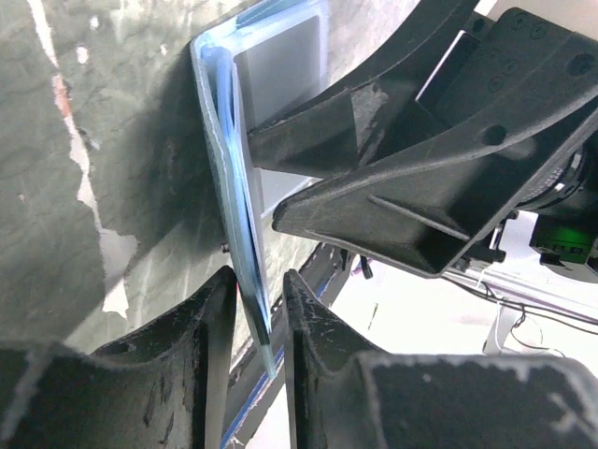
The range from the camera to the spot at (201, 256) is 0.19 m.
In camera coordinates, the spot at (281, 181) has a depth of 0.23 m.
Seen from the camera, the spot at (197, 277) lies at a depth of 0.19 m.
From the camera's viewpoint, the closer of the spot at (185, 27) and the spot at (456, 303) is the spot at (185, 27).
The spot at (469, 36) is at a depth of 0.18 m.
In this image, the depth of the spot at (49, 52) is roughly 0.09 m.
